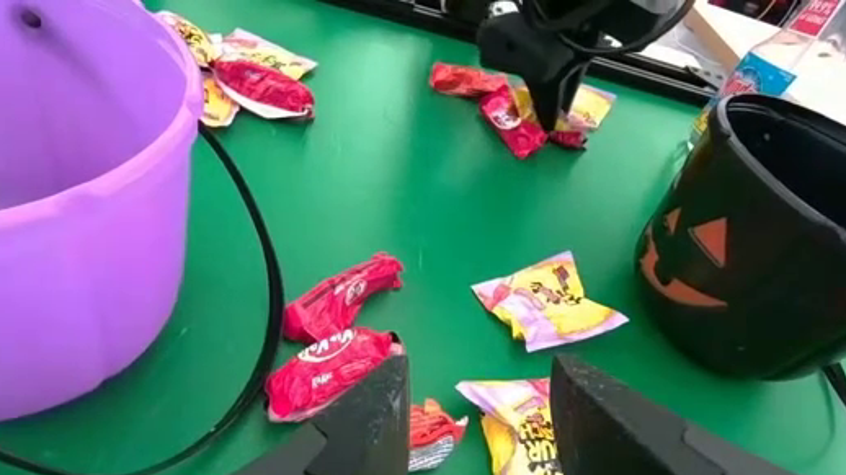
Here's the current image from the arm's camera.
An instruction says 'move ___ from the red candy located at <322, 312> to reach the yellow candy packet located at <510, 400>' in the camera's view. Which word would make it wrong, right or left?
1. right
2. left
2. left
Of the red packet located at <521, 133> or the red candy located at <322, 312>, which would a left-moving sweep hit last?
1. the red packet
2. the red candy
2. the red candy
Zoomed in at the top of this image and scrolling down, which of the red candy located at <322, 312> or the red packet located at <521, 133> comes into view first?
1. the red candy
2. the red packet
2. the red packet
Camera's-eye view: which sideways move, right or left, would risk hitting the red packet located at <521, 133>?
1. right
2. left
1. right
